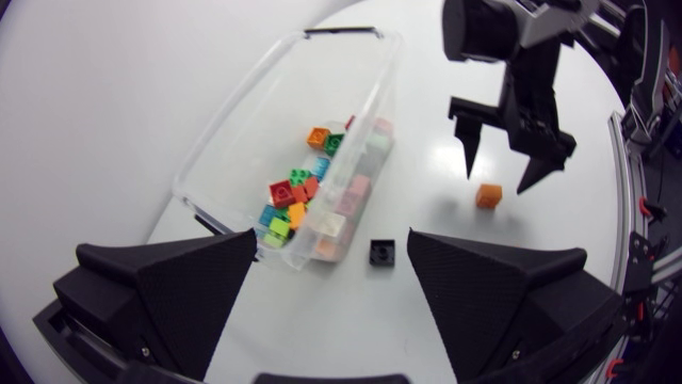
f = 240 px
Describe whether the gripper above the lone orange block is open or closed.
The gripper is open, with its fingers spread apart.

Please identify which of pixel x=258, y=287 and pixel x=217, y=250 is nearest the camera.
Pixel x=217, y=250

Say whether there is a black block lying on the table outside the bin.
Yes, there is.

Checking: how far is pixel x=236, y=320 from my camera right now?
31 centimeters

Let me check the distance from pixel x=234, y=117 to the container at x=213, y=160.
6 centimeters

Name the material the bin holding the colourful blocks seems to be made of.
Clear plastic

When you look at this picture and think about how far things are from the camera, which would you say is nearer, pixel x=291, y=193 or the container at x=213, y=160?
The container at x=213, y=160

